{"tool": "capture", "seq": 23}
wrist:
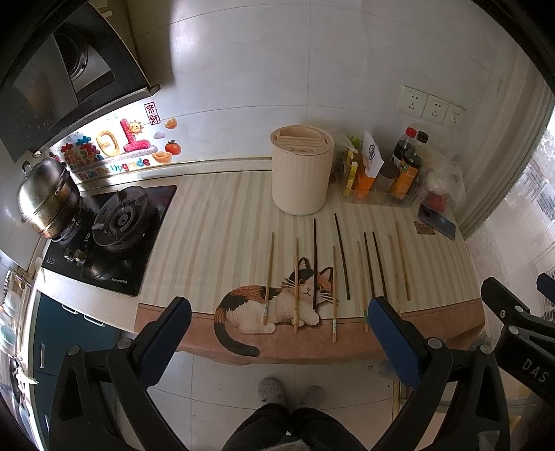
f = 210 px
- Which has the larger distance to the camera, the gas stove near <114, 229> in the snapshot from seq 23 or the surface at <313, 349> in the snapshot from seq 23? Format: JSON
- {"estimate": "gas stove near <114, 229> in the snapshot from seq 23"}
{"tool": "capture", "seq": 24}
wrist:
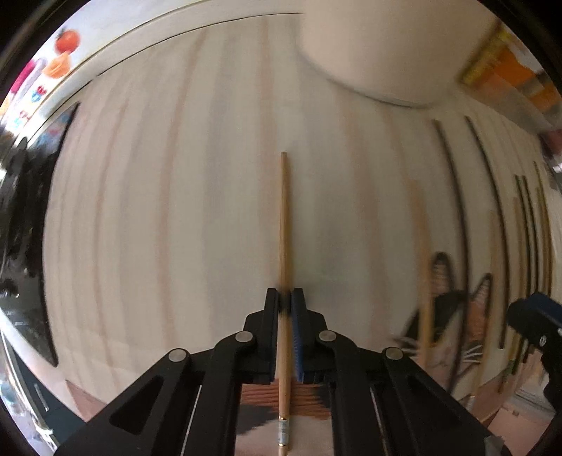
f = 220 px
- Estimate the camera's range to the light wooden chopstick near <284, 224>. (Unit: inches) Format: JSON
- {"estimate_in": 4.8}
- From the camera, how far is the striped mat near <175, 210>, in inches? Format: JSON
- {"estimate_in": 5.0}
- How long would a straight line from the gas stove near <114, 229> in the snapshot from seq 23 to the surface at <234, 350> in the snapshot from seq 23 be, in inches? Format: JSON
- {"estimate_in": 19.9}
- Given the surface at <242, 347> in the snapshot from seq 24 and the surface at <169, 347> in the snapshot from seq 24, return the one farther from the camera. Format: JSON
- {"estimate": "surface at <169, 347> in the snapshot from seq 24"}
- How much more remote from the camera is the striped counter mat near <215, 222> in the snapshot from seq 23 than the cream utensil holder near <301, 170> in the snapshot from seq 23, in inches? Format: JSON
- {"estimate_in": 4.6}
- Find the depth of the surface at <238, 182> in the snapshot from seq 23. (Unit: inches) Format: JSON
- {"estimate_in": 25.2}
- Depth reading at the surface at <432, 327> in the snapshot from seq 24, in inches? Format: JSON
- {"estimate_in": 4.3}
